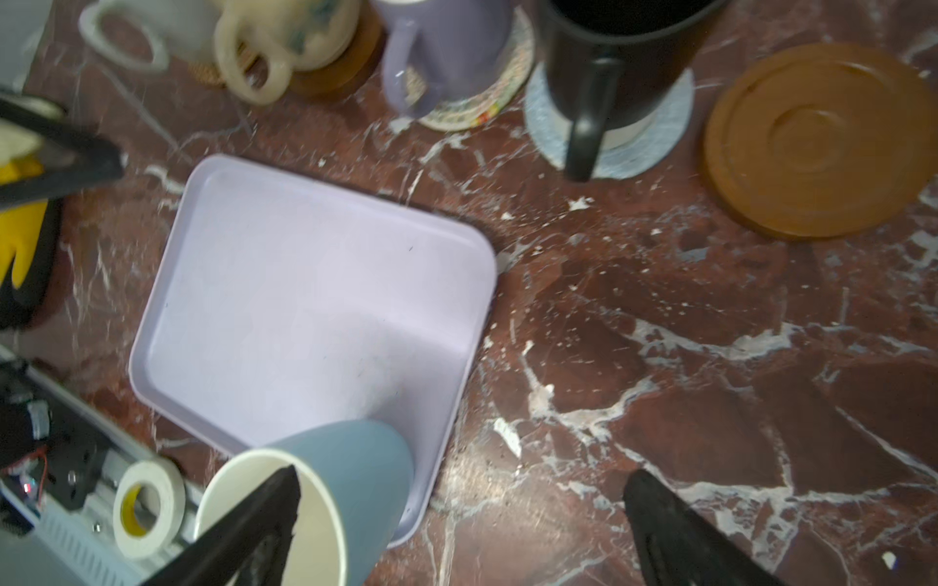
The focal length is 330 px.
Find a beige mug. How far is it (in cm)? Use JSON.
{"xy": [301, 33], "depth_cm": 23.5}
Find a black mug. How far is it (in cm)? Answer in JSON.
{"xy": [620, 47], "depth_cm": 13.0}
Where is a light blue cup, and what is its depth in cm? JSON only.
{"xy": [353, 460], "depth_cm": 17.2}
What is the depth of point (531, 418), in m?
0.225
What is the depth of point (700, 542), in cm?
6.6
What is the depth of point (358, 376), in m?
0.258
